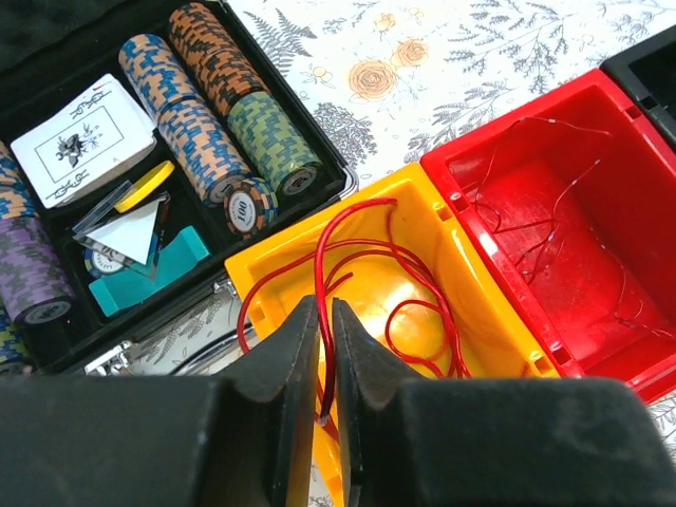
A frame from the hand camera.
range to point <247, 338>: 284 mm
measured distance point <578, 155> to point <539, 23>: 142 mm
depth of point <539, 23>: 336 mm
proximity winner point <615, 98> vs point <615, 274>: point <615, 98>
